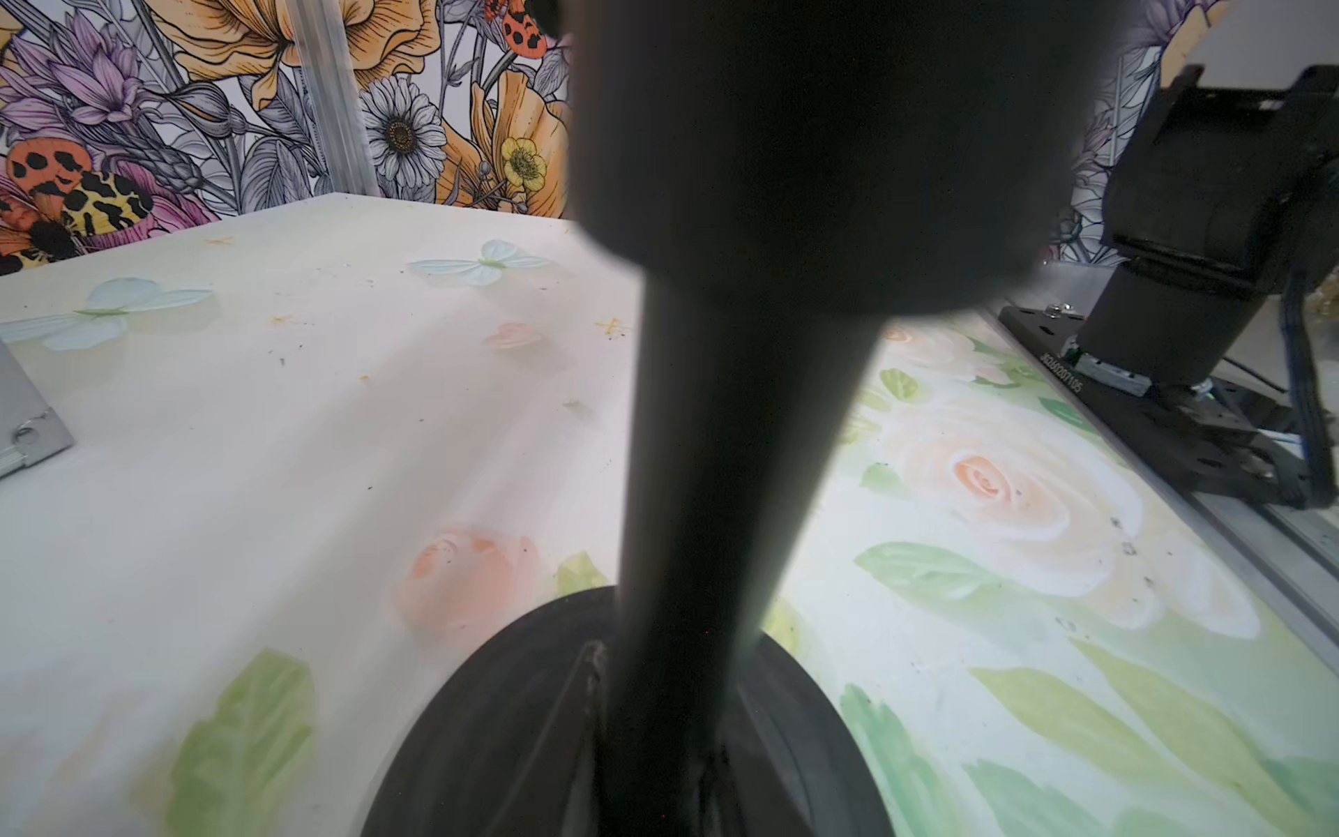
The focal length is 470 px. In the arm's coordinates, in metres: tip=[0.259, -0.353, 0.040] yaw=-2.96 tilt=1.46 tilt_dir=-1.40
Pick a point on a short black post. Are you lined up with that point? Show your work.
Short black post: pixel (708, 506)
Spot straight below the gripper: (641, 766)
Offset right in the picture ≈ -0.001 m
Offset up in the picture ≈ -0.023 m (measured parallel to the ground, though from here the point appears above the landing spot)
Picture right, in the arm's axes = (cos(yaw), sin(yaw)) = (cos(-2.96), sin(-2.96)) = (-0.984, -0.181)
Picture up, in the arm's axes = (-sin(yaw), cos(yaw)) = (0.181, -0.984)
Move = offset right × picture right + offset up × picture up = -0.001 × (-0.984, -0.181) + (-0.023) × (0.181, -0.984) = (-0.003, 0.023) m
New position = tip + move = (0.259, -0.353) + (-0.003, 0.023) = (0.256, -0.330) m
Distance to move = √((-0.003)² + 0.023²) = 0.023 m
Lined up (within 0.02 m)? 0.023 ≥ 0.02, so no
